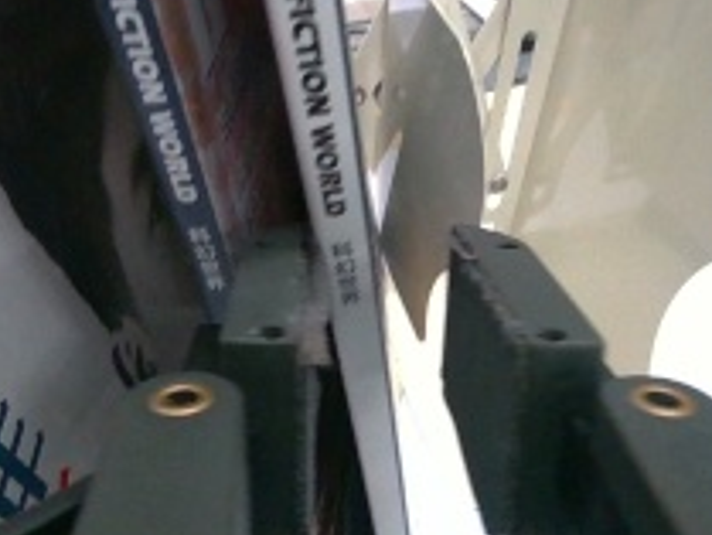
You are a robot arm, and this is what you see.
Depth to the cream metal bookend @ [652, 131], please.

The cream metal bookend @ [652, 131] sits about 26.4 cm away.

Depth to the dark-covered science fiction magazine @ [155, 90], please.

The dark-covered science fiction magazine @ [155, 90] sits about 10.0 cm away.

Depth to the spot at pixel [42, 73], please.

The spot at pixel [42, 73] sits about 13.7 cm away.

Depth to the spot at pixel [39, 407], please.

The spot at pixel [39, 407] sits about 11.8 cm away.

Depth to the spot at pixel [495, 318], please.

The spot at pixel [495, 318] sits about 9.0 cm away.

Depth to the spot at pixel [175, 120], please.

The spot at pixel [175, 120] sits about 10.2 cm away.

